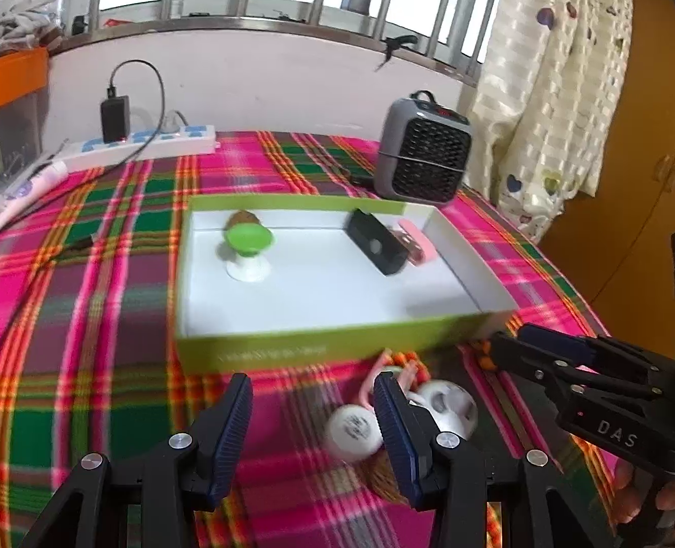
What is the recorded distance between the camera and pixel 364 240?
0.896 feet

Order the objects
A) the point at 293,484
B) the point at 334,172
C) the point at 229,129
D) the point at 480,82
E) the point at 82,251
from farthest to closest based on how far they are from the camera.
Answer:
the point at 480,82, the point at 229,129, the point at 334,172, the point at 82,251, the point at 293,484

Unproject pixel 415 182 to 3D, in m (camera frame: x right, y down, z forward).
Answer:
(0.094, -0.110, 0.354)

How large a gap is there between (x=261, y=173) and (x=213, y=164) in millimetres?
68

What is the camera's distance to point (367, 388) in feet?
0.524

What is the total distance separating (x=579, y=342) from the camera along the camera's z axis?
0.152 m

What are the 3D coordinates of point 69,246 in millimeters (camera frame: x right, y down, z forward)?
(-231, -30, 197)

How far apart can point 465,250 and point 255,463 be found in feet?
0.799

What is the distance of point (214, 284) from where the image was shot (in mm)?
209

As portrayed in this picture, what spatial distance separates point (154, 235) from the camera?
0.236 m

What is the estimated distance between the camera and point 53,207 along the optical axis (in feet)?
0.778

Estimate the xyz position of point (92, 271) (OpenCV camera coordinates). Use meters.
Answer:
(-0.190, -0.007, 0.190)

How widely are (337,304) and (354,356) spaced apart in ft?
0.160

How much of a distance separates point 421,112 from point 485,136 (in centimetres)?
48.9

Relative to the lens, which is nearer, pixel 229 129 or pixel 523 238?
pixel 523 238

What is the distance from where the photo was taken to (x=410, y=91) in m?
0.608

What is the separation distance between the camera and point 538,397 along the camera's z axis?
0.652 ft

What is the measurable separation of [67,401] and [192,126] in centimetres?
42.4

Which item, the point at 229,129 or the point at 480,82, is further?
the point at 480,82

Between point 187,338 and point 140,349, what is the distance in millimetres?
54

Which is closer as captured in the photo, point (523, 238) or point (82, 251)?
point (82, 251)

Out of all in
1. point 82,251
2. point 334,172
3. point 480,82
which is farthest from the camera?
point 480,82

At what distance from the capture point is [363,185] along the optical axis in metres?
0.397
